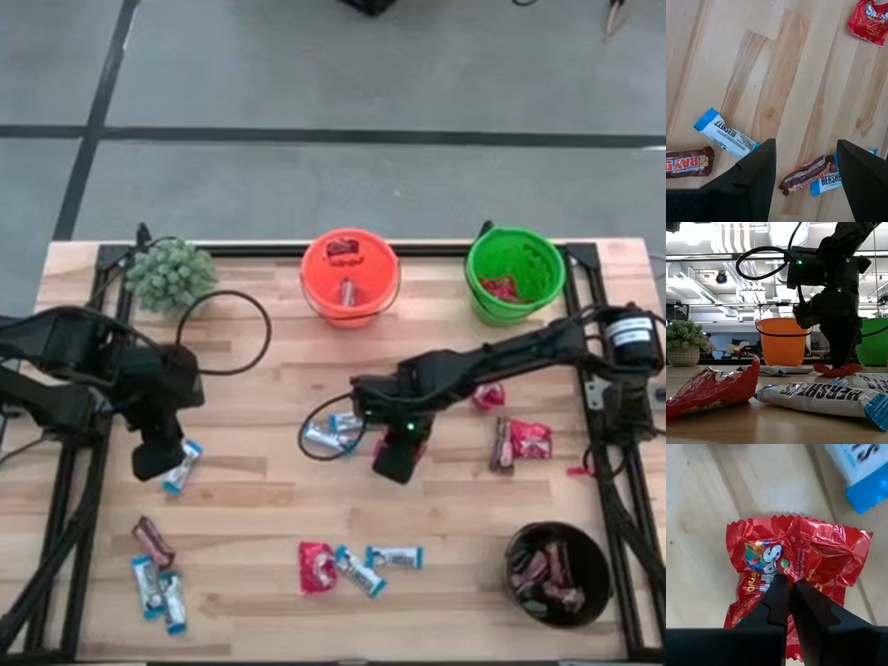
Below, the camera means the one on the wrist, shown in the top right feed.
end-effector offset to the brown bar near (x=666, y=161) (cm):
left: 15.2, then down: 7.5, then forward: 9.8
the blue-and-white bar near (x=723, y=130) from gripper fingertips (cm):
16.7
